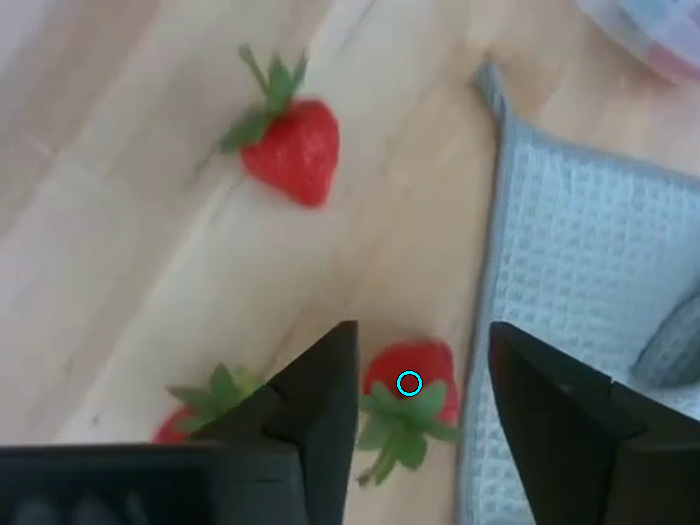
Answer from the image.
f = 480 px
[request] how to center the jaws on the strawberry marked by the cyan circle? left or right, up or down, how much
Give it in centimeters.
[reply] 0.5 to the left, 4.2 down
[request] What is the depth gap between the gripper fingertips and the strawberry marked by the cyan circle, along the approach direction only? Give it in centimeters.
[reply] 4.3
